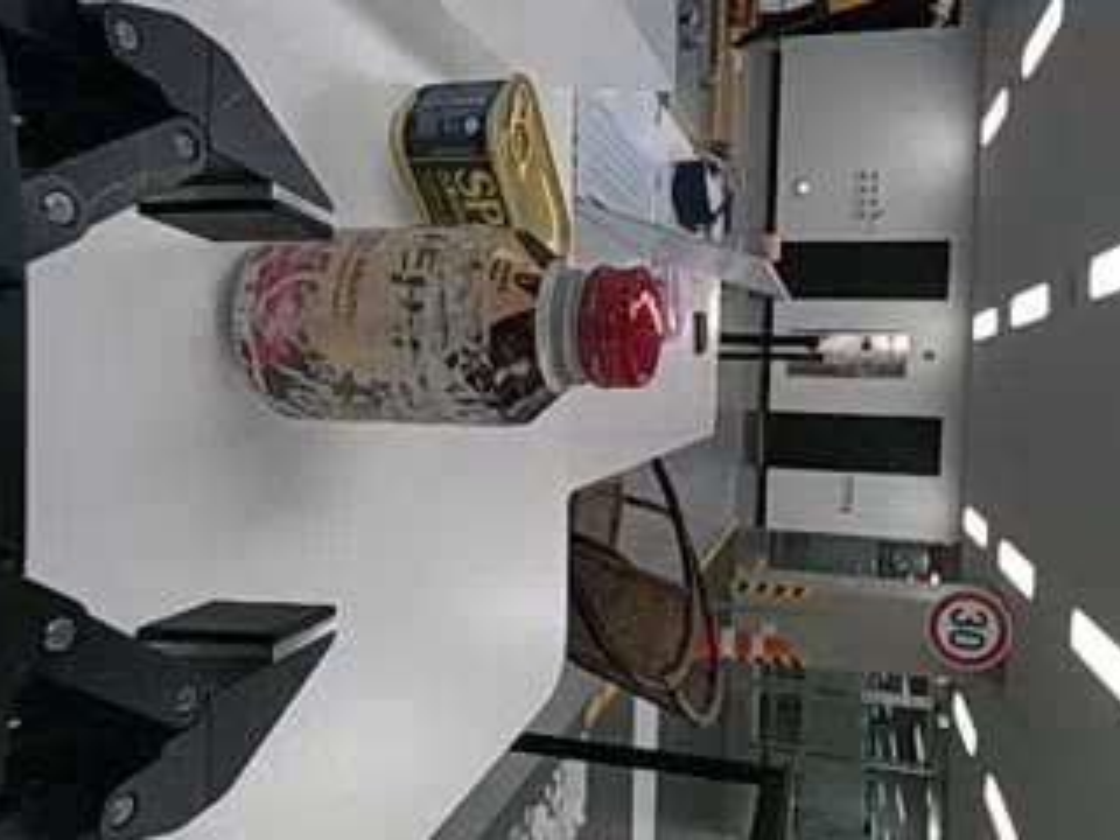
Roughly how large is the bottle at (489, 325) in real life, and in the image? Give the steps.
Real span ≈ 13.4 cm
Endpoints: (232, 325), (663, 325)
Span in the image = 663 - 232 = 431 px
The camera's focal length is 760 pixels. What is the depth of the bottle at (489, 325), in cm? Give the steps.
Distance = focal length × real span / span in the image = 760 × 13.4 / 431 = 23.6 cm
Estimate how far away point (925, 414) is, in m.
8.018
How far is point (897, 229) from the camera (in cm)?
789.0
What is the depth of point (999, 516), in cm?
657.2
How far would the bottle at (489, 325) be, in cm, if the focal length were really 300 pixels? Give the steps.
Distance = focal length × real span / span in the image = 300 × 13.4 / 431 = 9.3 cm
